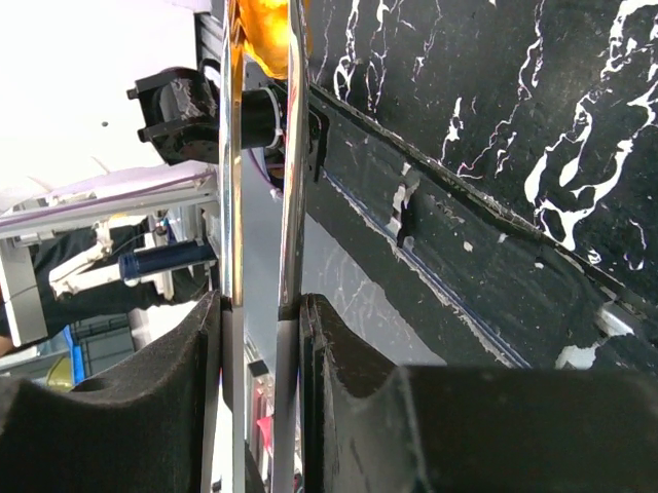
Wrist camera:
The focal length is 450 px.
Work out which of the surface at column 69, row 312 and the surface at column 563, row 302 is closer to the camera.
The surface at column 563, row 302
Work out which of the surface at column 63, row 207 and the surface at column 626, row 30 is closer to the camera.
The surface at column 626, row 30
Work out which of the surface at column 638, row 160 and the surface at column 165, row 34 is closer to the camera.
The surface at column 638, row 160
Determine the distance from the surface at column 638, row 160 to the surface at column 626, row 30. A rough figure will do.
Approx. 0.05 meters
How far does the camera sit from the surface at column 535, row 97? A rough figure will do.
Approx. 0.23 meters
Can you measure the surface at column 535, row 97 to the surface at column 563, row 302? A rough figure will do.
Approx. 0.11 meters
